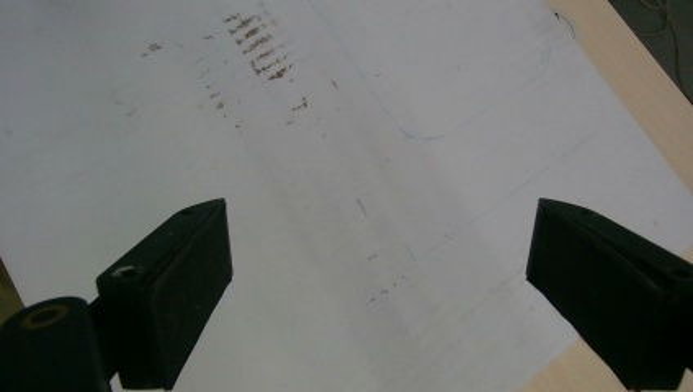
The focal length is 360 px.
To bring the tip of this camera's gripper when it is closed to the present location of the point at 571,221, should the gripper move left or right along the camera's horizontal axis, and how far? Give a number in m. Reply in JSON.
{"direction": "right", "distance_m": 0.041}

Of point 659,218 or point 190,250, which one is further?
point 659,218

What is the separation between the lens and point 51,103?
0.893 feet

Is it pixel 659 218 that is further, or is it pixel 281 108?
pixel 659 218

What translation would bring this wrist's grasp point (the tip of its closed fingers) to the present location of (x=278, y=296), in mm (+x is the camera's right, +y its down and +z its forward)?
(-58, 68, 150)

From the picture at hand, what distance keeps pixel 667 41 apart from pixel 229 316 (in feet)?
5.545

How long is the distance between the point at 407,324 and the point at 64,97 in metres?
0.318

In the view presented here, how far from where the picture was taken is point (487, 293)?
0.281 meters

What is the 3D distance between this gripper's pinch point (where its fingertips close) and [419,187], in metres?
0.187

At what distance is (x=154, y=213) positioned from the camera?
264 millimetres

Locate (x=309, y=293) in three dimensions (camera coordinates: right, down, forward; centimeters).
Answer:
(-2.7, 7.3, 26.5)

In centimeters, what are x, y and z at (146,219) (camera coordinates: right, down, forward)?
(-14.8, 1.8, 26.2)

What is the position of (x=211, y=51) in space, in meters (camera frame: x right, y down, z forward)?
(-0.112, -0.120, 0.295)

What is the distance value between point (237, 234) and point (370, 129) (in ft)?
0.444

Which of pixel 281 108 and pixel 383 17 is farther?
pixel 383 17

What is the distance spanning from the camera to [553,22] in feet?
1.126

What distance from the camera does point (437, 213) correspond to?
0.289 metres

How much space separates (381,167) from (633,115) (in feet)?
0.847

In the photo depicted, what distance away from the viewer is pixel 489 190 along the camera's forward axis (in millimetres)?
299

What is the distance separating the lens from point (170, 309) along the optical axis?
0.219 feet

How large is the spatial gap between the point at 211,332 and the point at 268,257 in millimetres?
65

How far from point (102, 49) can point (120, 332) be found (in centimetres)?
30.8

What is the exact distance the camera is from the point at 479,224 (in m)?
0.291

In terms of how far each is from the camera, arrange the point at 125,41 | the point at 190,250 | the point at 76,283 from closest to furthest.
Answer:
the point at 190,250
the point at 76,283
the point at 125,41

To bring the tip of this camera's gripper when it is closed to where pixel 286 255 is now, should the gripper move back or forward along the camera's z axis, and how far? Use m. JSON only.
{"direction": "forward", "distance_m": 0.156}

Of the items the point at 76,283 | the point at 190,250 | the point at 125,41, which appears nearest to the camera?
the point at 190,250

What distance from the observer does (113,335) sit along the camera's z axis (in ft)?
0.206
